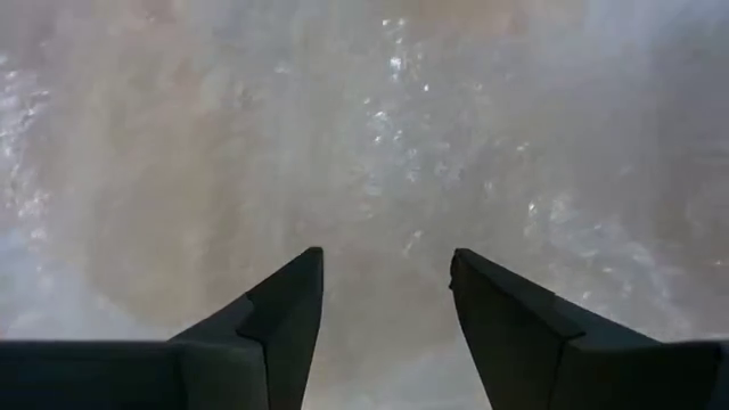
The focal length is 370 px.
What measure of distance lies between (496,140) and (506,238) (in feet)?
0.140

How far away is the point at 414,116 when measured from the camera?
6.30 inches

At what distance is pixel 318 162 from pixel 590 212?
0.393 feet

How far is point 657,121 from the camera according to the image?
0.529ft

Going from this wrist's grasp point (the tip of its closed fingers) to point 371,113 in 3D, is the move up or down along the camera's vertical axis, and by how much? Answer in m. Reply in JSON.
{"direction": "up", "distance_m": 0.059}

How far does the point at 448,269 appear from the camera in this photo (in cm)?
15.7

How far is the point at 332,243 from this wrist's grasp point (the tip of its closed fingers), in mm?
54

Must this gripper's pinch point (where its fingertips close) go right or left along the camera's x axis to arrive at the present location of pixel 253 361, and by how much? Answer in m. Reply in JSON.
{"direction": "left", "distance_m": 0.026}

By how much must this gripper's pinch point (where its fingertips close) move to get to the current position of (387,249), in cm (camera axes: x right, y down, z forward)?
(-0.1, 0.0, 4.8)

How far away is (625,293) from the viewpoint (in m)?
0.158

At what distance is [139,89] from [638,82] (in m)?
0.219

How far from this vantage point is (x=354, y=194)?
15.8 cm

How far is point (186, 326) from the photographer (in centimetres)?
15.4

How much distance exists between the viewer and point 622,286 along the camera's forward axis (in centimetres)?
15.8

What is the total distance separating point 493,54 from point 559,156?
0.176ft

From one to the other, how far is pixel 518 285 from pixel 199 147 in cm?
13.7

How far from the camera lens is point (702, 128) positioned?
16.1cm

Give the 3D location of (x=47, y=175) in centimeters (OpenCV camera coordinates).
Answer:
(-13.6, -1.3, 15.6)

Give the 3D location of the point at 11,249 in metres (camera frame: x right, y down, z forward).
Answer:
(-0.149, 0.018, 0.154)

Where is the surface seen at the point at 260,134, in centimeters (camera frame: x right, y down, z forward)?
(-4.5, -3.1, 15.9)

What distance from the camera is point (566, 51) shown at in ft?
0.532

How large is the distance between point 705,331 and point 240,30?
240 millimetres
